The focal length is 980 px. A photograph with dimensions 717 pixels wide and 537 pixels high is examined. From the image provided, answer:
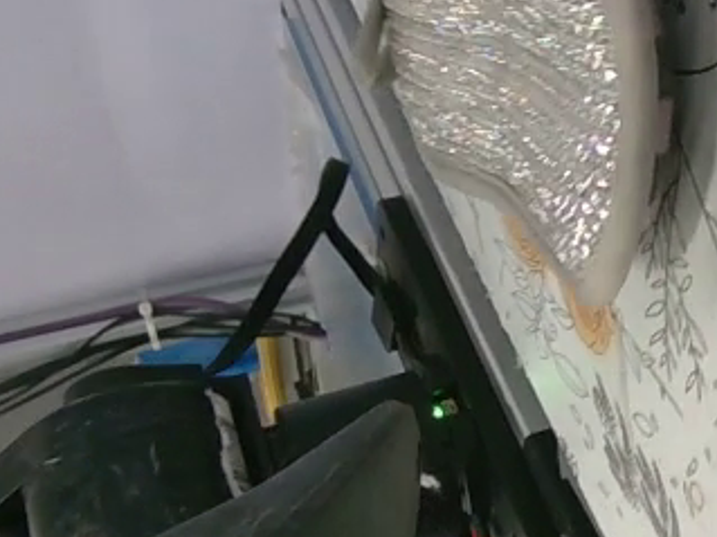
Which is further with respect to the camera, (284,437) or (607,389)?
(284,437)

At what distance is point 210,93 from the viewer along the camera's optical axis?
0.60m

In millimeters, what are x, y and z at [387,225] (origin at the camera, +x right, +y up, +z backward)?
(12, 16, -377)

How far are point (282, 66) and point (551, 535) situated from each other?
0.38m

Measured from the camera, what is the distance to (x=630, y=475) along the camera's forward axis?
22.9 cm

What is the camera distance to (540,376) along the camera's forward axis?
10.89 inches

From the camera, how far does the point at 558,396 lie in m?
0.27

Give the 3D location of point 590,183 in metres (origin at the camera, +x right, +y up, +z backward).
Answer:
(0.043, 0.016, -0.177)

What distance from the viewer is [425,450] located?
12.83 inches

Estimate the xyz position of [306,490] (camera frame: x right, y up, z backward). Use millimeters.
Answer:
(-5, -24, -107)

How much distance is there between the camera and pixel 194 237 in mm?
687

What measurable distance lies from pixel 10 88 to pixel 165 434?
32.0 centimetres

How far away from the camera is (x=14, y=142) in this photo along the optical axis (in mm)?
592

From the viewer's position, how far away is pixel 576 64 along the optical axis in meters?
0.17

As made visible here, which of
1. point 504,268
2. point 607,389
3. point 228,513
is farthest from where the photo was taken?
point 504,268

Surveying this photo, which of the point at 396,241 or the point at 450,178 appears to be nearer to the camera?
the point at 450,178

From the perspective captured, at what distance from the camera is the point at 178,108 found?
60.3 cm

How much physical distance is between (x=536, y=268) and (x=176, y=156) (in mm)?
403

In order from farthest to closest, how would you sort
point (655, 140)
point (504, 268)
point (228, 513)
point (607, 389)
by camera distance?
point (504, 268)
point (607, 389)
point (655, 140)
point (228, 513)

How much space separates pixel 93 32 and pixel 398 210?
9.75 inches

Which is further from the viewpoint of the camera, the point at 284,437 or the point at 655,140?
the point at 284,437

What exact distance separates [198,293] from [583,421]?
0.49m

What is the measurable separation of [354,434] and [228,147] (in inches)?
20.61
